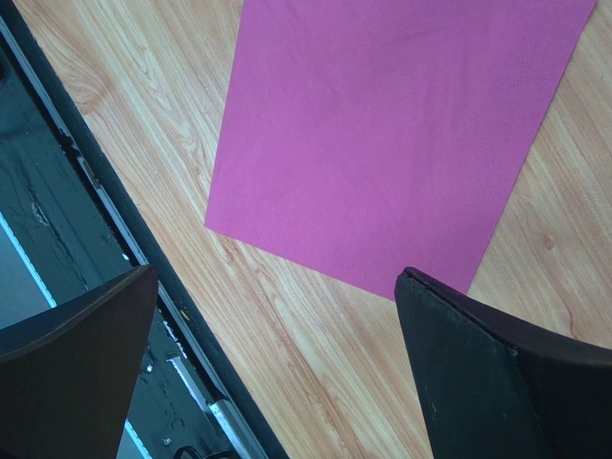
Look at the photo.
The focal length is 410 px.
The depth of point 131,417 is 413 mm.
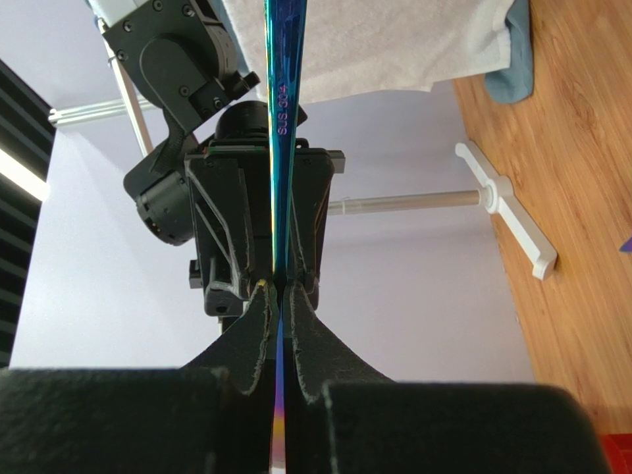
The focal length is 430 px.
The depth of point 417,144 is 878 mm.
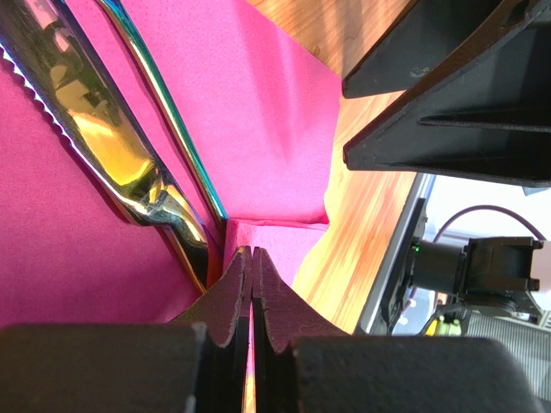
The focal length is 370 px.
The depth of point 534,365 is 3908 mm.
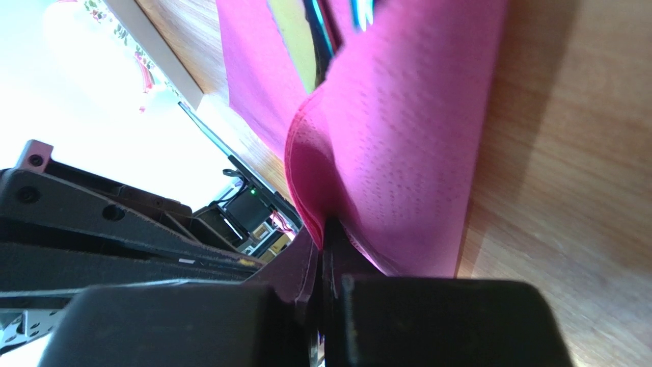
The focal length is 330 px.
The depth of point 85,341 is 30 mm.
